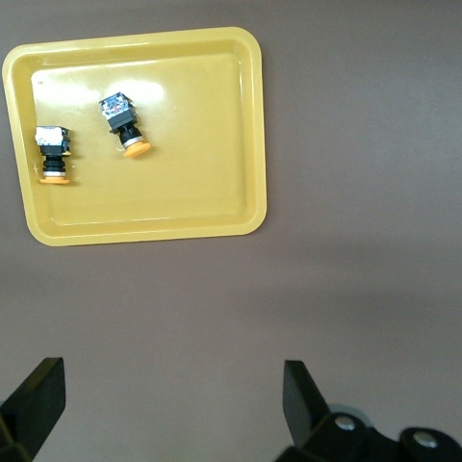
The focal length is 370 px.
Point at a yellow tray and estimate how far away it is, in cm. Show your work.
Pixel: (192, 82)
Edges: (14, 145), (263, 129)
Span in pixels = sqrt((263 - 14)**2 + (145 - 129)**2) = 250 px
Real span ~ 33.4 cm
Depth = focal length * real span / span in pixels = 370 * 33.4 / 250 = 49.4 cm
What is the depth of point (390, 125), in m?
0.51
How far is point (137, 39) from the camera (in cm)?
46.9
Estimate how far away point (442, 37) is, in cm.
48.1
